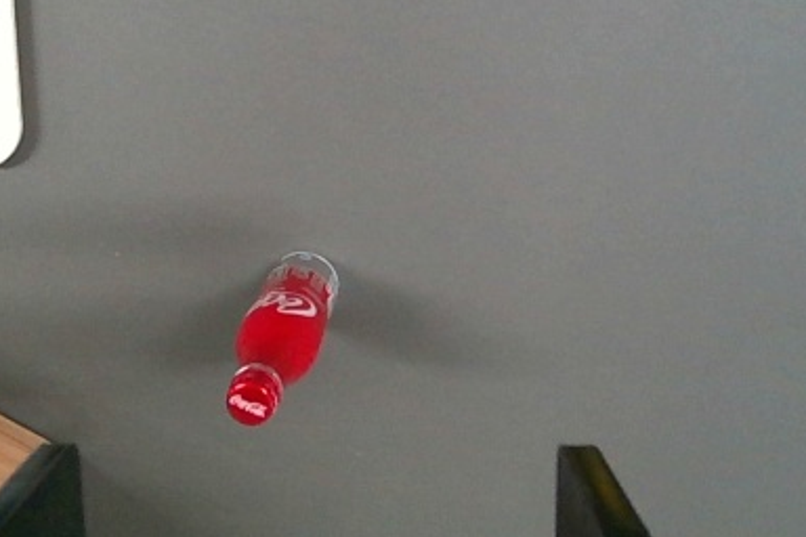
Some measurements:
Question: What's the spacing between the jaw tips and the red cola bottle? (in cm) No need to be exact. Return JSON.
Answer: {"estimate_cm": 34}

